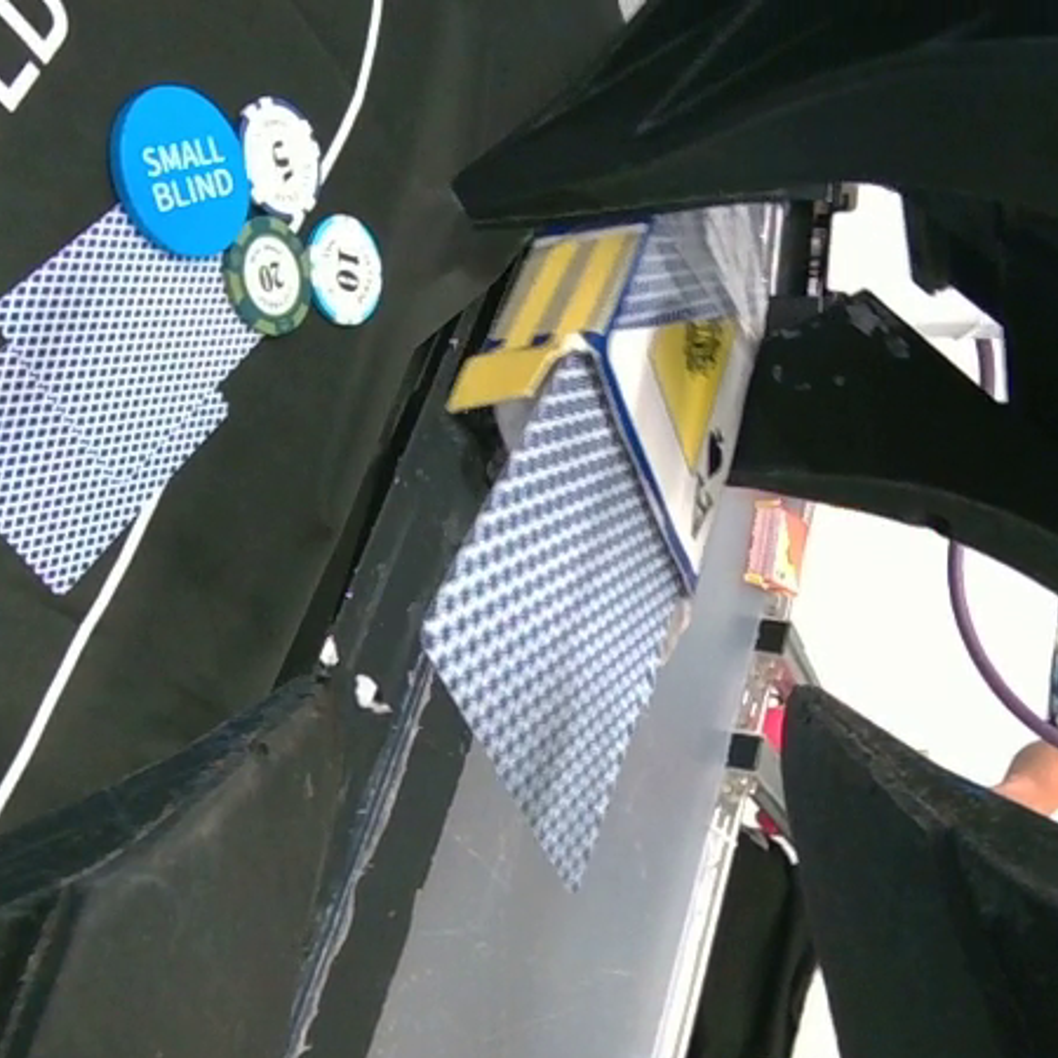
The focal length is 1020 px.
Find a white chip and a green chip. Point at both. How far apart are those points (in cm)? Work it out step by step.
White chip: at (344, 252), depth: about 38.3 cm
Green chip: at (269, 283), depth: about 35.0 cm
Gap in the image plane: about 2.8 cm
Depth gap = 38.3 - 35.0 = 3.3 cm
Distance = sqrt(gap in the image plane^2 + depth gap^2) = sqrt(2.8^2 + 3.3^2) = 4.3 cm
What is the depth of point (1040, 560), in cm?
19.3
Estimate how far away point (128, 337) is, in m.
0.305
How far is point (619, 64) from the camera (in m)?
0.181
